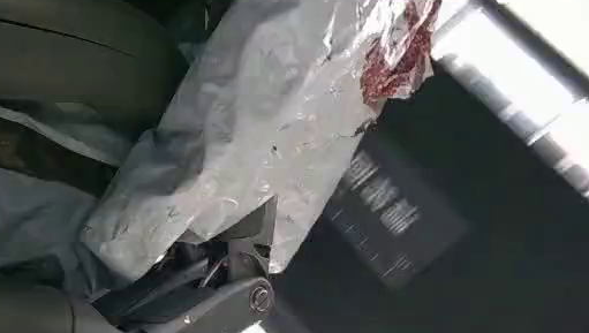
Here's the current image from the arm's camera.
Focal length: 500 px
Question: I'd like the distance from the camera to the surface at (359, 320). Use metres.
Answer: 0.256 metres.

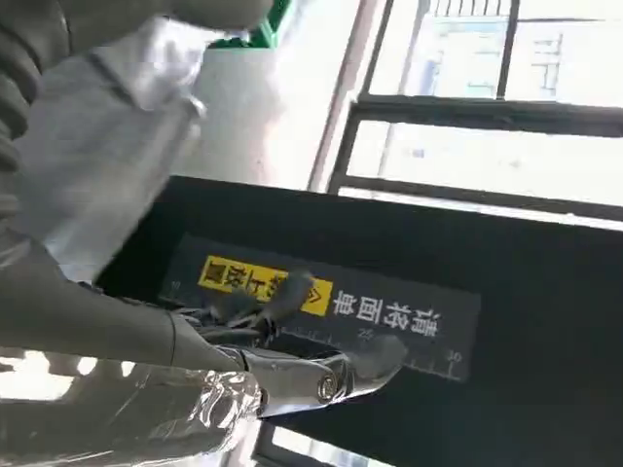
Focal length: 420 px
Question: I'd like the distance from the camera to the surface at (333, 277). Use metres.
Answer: 0.259 metres.

